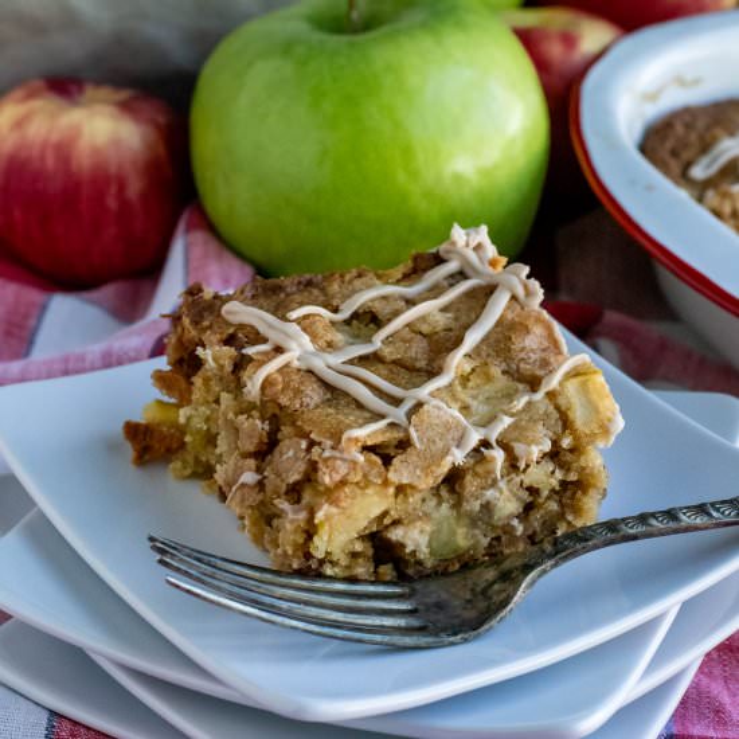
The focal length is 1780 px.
> Tell me how far into the scene the fork tines near (294, 595) sits, measured from the camera. In millimeters, please.
323 mm
> Length of the fork tines near (294, 595), in millimeters?
50 mm
